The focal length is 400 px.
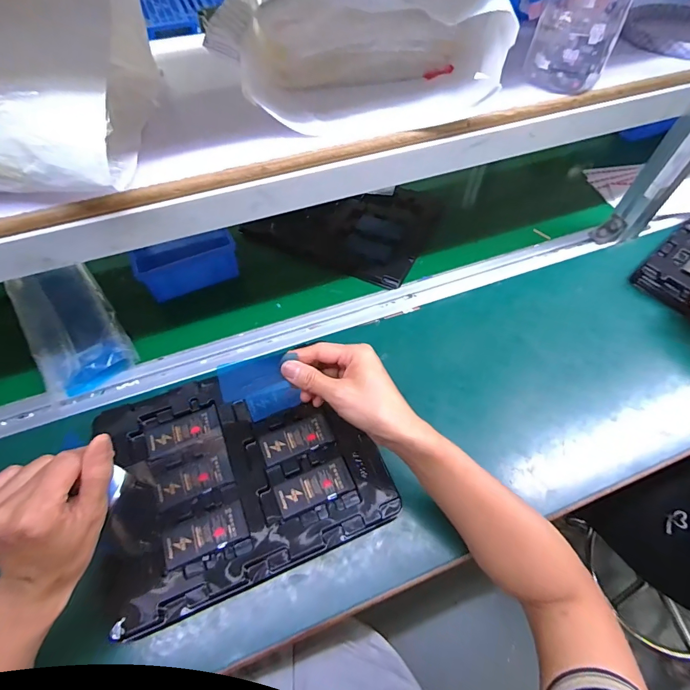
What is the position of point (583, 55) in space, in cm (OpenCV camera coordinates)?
(23.7, -28.8, 39.7)

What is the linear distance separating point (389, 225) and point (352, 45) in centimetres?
27.7

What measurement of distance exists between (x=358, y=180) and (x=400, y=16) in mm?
152

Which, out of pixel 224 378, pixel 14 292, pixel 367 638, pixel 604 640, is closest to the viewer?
pixel 604 640

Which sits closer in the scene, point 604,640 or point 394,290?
point 604,640

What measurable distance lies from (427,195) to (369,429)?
1.544 ft

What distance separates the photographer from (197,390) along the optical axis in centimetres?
46.2

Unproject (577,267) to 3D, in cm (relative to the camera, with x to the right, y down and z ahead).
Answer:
(34.8, -11.5, 60.0)

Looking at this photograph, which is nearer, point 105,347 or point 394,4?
point 394,4

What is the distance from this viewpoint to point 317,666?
0.52m

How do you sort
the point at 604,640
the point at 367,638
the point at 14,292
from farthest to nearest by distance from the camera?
the point at 367,638 → the point at 14,292 → the point at 604,640

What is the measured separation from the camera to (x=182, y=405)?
0.45m

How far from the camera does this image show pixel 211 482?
1.336 ft

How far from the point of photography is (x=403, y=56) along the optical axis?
1.365 feet

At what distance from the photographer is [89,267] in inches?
22.36

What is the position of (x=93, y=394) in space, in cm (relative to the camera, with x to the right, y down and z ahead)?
(-30.6, 6.0, 48.7)

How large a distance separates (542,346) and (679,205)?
0.47m

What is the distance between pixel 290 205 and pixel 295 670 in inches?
22.32

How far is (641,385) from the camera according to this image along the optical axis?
488 millimetres

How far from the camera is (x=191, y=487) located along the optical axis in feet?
1.33

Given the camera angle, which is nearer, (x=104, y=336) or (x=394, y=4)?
(x=394, y=4)

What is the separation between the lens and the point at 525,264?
0.60m

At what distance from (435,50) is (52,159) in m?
0.38
